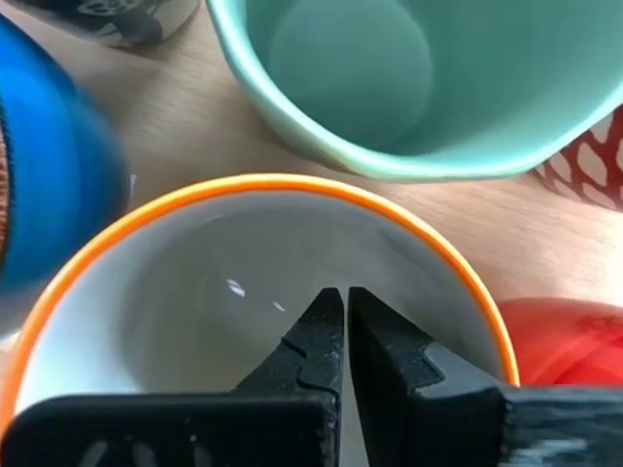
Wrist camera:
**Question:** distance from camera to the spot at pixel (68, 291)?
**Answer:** 7.1 centimeters

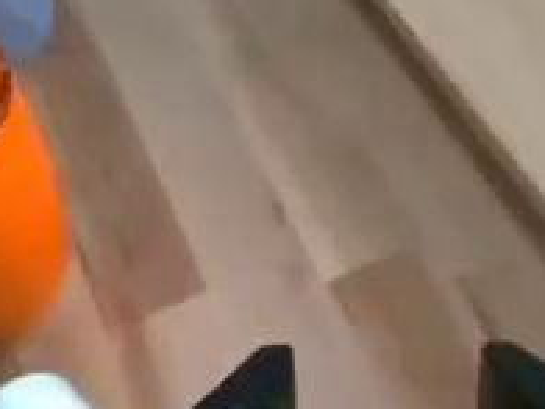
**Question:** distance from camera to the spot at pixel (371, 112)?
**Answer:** 40.8 centimeters

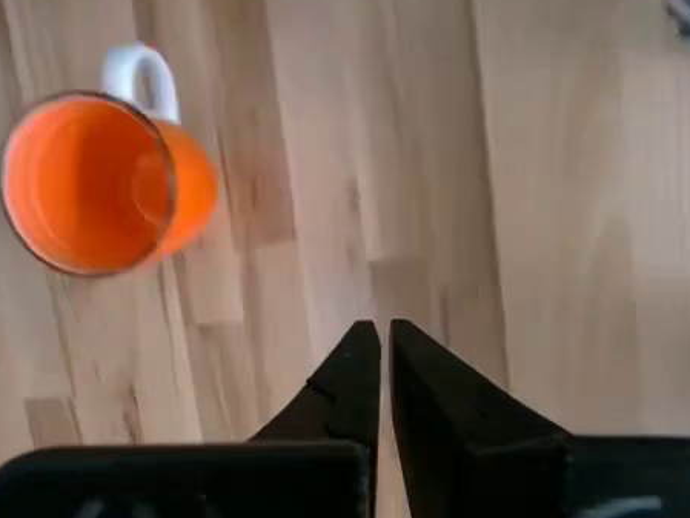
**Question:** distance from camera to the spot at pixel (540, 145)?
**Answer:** 26.7 centimeters

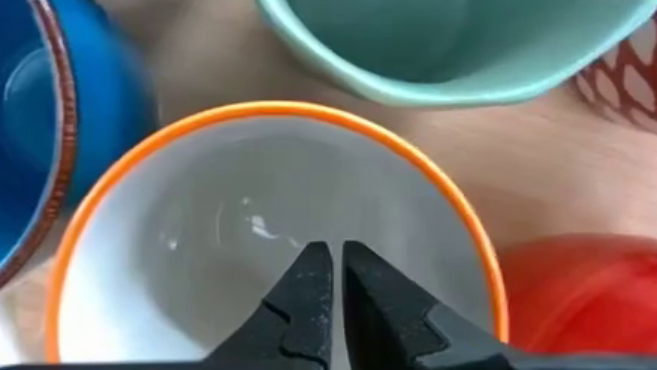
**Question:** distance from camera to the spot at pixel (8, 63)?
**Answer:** 17.1 centimeters

